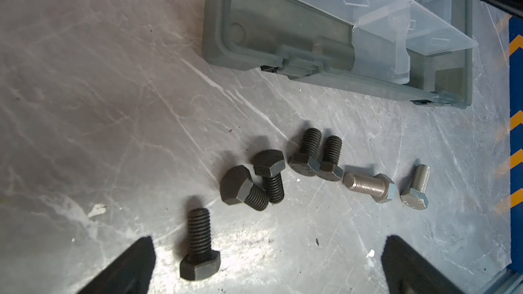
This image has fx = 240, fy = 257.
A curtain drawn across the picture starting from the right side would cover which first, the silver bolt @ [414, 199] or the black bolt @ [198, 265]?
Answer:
the silver bolt
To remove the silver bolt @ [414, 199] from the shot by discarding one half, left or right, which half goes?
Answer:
right
